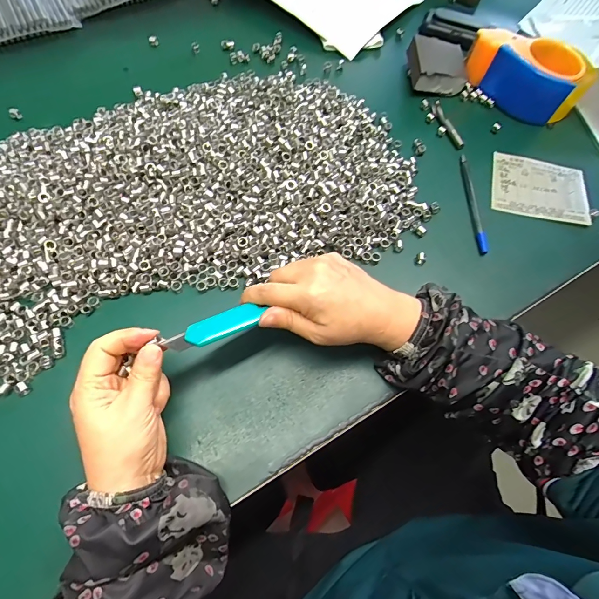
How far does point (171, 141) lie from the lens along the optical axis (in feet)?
1.332

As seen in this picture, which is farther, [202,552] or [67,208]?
[67,208]

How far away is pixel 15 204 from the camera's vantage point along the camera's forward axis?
1.251ft

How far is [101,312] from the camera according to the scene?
35.9 centimetres

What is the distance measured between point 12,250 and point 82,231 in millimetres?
67

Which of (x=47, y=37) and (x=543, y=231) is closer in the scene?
(x=543, y=231)

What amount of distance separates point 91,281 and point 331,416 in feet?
0.867

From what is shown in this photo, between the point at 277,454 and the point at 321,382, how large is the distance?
0.238 feet

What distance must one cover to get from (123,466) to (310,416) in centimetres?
15.0

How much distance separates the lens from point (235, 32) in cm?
55.2

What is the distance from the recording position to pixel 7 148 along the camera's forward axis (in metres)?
0.419

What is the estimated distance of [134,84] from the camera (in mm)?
493

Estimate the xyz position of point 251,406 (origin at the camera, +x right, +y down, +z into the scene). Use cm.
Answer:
(-4.3, 9.5, 32.7)

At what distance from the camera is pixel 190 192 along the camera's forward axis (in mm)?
396

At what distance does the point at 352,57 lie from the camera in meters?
0.539

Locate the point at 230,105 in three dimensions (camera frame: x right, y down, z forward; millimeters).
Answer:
(-89, -251, 472)

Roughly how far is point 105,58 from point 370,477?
78.2 centimetres

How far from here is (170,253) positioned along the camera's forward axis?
371mm

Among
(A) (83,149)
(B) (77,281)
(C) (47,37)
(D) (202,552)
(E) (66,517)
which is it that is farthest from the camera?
(C) (47,37)

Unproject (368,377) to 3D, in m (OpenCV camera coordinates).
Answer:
(0.064, 0.072, 0.340)

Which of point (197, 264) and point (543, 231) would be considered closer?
point (197, 264)

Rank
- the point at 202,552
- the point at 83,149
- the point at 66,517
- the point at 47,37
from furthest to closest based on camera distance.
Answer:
the point at 47,37, the point at 83,149, the point at 202,552, the point at 66,517

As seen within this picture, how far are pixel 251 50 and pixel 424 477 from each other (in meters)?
0.726
